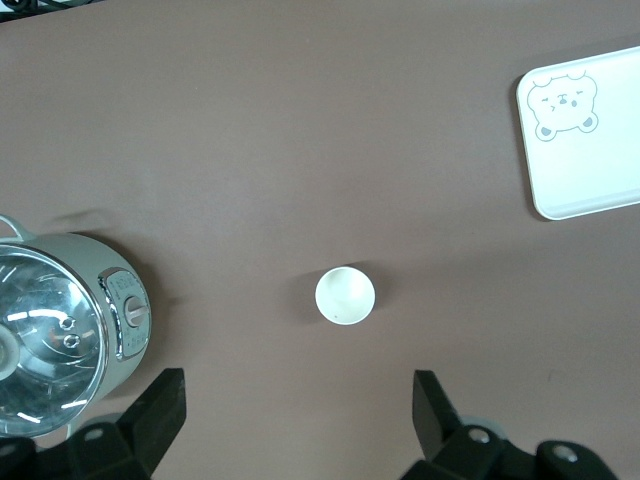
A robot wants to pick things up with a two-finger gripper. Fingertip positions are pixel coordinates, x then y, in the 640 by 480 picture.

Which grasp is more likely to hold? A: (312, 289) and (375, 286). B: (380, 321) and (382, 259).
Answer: A

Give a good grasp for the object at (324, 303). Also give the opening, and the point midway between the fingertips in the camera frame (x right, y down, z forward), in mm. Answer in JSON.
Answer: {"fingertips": [[312, 298], [375, 283]], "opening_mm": 90, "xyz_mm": [29, 65, 542]}

